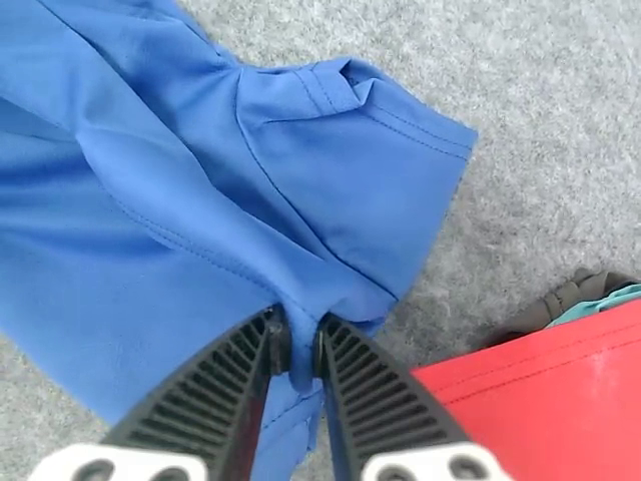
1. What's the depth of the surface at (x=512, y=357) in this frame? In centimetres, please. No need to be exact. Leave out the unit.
19
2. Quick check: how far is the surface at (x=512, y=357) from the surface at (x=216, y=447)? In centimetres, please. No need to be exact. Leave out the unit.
14
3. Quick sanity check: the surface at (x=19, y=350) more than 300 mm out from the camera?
No.
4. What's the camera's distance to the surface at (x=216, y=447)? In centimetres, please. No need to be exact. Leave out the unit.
8
